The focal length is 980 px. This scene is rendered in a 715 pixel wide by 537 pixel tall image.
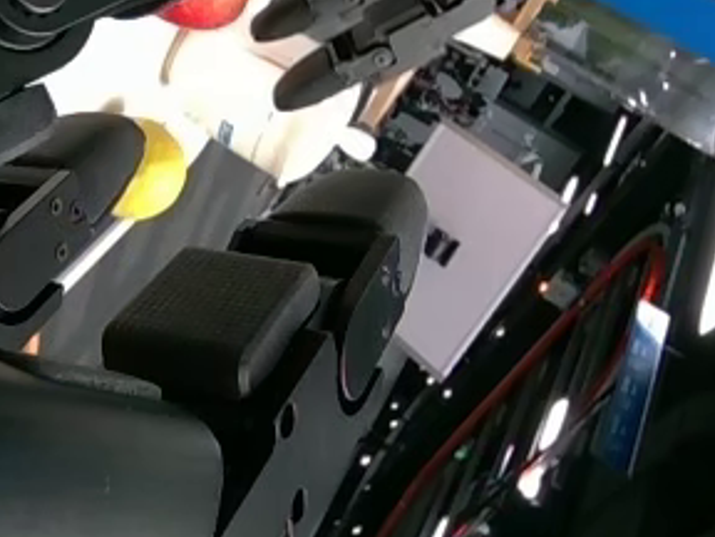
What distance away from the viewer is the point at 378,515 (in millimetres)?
5035

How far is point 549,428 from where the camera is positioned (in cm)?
498.6

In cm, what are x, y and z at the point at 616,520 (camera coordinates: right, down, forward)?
(99.2, 96.9, 411.2)

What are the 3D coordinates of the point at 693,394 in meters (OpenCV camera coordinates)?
(1.337, 0.491, 4.238)

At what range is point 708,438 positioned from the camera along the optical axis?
3.951 meters

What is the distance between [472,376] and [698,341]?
1.207m

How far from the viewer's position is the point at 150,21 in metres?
0.524

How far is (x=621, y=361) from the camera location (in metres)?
4.609

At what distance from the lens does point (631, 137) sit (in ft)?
17.770

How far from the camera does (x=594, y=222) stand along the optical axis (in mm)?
5424

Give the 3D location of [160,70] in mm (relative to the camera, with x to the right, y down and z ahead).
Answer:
(-120, -120, 579)

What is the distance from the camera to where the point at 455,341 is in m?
1.791

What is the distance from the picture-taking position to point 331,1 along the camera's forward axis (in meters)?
0.464

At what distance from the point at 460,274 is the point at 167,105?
1201mm
